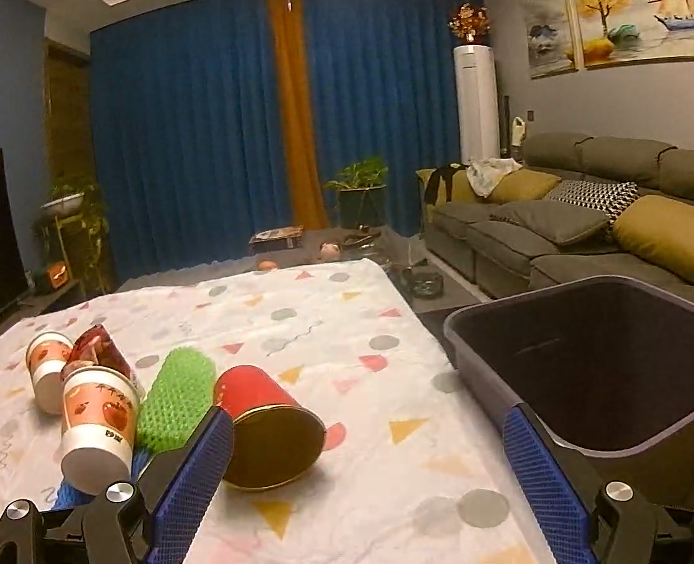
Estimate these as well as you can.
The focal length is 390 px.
please estimate depth for pixel (379, 57)
I need it in centimeters. No need to be exact. Say it as you would aloud.
three hundred centimetres
Tell me the distance from the viewpoint to the bench seen at (369, 563). I need it in centimeters. No need to be exact. Say it as you would aloud.
seventeen centimetres
Is the red cup seen at (267, 429) nearer the camera than the bin seen at (610, 366) is? (yes/no)
yes
Of pixel (94, 236) and pixel (245, 111), which lies nearer to the camera?
pixel (94, 236)
How far would I have to move to get from pixel (413, 513) to pixel (235, 519) in a straight line in centimeters? No need to be exact. Say it as you would aloud.
eleven centimetres
Which object has the greater depth, pixel (321, 19) or pixel (413, 513)?
pixel (321, 19)
